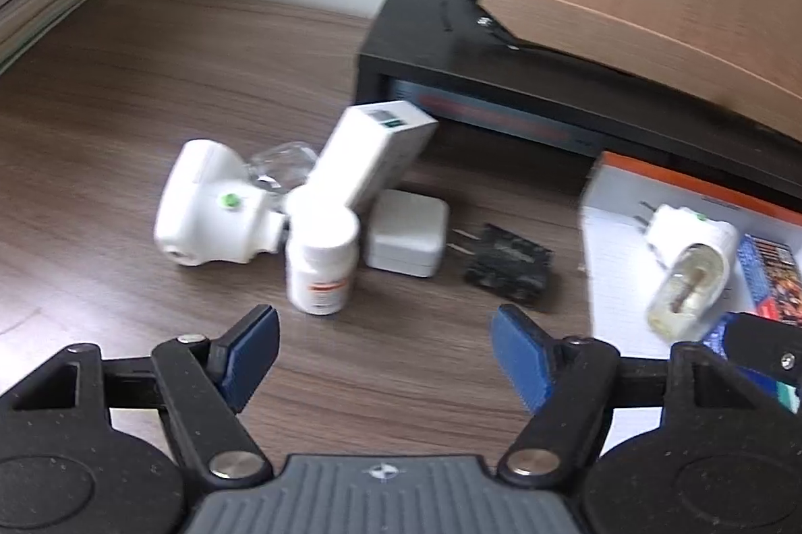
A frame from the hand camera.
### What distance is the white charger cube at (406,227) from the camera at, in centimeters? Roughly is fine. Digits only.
27

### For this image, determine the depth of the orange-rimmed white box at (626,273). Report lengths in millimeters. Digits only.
299

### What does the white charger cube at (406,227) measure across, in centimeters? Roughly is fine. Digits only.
4

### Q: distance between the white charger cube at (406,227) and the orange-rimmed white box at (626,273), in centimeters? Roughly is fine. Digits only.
15

